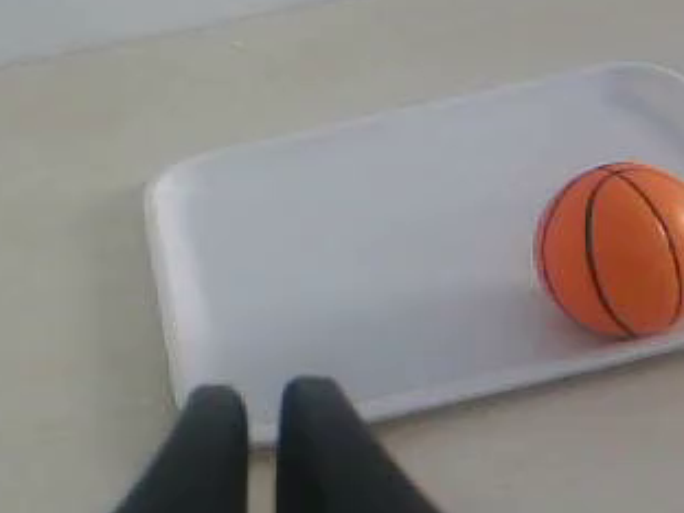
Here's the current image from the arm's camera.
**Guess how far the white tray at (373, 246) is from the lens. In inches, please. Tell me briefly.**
The white tray at (373, 246) sits 18.2 in from the camera.

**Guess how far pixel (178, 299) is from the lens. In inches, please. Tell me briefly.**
Pixel (178, 299) sits 17.5 in from the camera.

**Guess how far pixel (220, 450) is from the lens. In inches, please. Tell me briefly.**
Pixel (220, 450) sits 3.8 in from the camera.

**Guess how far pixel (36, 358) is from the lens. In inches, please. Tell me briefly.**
Pixel (36, 358) sits 17.0 in from the camera.

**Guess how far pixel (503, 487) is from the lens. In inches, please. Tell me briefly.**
Pixel (503, 487) sits 13.8 in from the camera.

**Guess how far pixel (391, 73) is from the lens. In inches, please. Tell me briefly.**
Pixel (391, 73) sits 23.5 in from the camera.

